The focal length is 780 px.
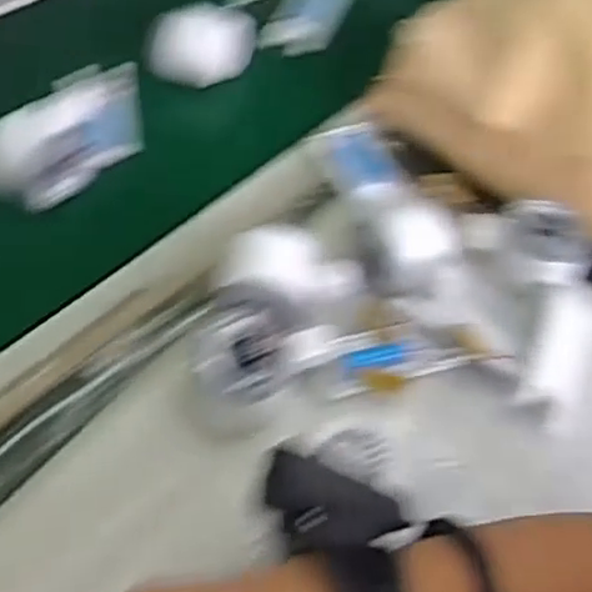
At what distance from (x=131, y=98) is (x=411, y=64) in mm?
235

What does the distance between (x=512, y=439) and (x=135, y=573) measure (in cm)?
23.0

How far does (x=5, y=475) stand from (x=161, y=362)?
10.4 cm

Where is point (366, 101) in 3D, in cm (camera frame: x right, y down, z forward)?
(6.2, -16.9, 65.9)

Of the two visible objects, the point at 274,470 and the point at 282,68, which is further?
the point at 282,68

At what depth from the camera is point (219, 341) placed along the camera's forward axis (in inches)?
18.88

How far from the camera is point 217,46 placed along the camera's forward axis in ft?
2.206

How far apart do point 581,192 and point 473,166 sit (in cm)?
9.4

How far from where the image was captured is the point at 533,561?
0.453m

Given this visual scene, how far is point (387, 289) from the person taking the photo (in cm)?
53.1

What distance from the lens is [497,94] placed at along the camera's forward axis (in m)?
0.586

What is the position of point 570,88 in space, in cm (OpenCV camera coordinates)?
(20.6, -15.5, 55.5)

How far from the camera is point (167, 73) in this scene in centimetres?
67.9

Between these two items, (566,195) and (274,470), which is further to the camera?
(566,195)

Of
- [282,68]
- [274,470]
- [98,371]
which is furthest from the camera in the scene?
[282,68]

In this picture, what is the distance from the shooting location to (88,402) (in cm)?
50.9

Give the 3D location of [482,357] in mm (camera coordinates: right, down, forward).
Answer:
(123, 39, 518)

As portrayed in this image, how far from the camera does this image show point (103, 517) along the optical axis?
19.03 inches

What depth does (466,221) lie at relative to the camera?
57.7 cm

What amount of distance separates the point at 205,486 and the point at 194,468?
0.042ft

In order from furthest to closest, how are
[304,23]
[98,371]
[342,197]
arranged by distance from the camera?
[304,23]
[342,197]
[98,371]

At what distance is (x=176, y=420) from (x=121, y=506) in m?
0.055

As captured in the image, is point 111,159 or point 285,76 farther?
point 285,76
